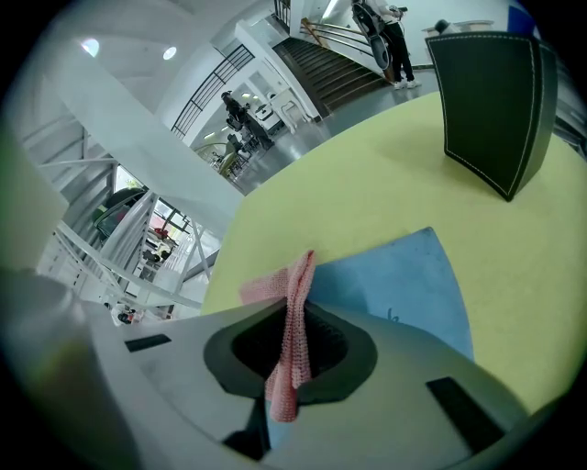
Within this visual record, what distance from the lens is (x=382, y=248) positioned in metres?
0.087

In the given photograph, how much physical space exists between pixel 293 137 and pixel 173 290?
8.155 feet

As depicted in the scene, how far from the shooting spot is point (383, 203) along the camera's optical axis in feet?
0.385

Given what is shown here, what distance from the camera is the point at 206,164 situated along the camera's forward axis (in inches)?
27.61

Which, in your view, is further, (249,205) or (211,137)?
(211,137)

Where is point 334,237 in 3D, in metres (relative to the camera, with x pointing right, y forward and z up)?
(0.039, 0.134, -0.005)

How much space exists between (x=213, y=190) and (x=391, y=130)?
0.824m

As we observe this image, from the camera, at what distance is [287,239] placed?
17.5 cm

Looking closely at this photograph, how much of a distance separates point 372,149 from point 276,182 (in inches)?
7.93

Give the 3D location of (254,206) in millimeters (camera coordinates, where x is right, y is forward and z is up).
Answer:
(-89, 303, 58)

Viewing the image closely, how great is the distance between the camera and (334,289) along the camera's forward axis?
95 millimetres

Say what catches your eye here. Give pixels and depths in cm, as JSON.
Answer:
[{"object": "blue notebook", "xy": [403, 281], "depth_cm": 6.9}, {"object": "yellow tabletop", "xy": [366, 174], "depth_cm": 14.9}, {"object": "pink cloth", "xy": [298, 281], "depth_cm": 10.1}]

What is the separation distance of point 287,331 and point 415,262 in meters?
0.095

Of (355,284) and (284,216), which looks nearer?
(355,284)

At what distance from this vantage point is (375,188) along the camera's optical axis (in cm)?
13.1

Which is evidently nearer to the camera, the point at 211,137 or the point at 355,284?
the point at 355,284

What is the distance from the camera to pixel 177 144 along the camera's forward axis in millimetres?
552

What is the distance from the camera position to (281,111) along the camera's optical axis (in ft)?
6.747
